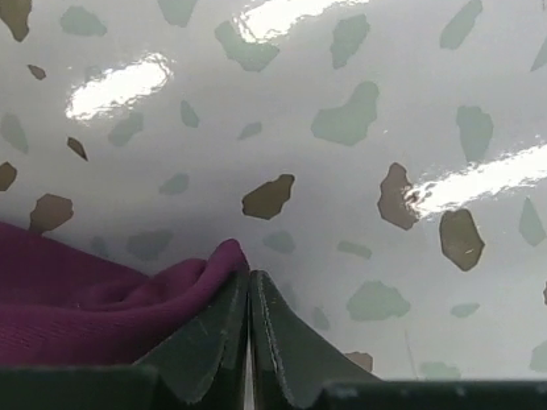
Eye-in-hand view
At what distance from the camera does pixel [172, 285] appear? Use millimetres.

Approximately 165 mm

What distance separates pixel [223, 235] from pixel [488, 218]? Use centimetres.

Approximately 8.2 cm

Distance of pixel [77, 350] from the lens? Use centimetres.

Approximately 12.2 cm

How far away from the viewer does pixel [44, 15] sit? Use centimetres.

Approximately 15.7 cm

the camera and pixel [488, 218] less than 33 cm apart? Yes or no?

Yes

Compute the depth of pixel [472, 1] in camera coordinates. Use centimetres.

Approximately 14.3 cm

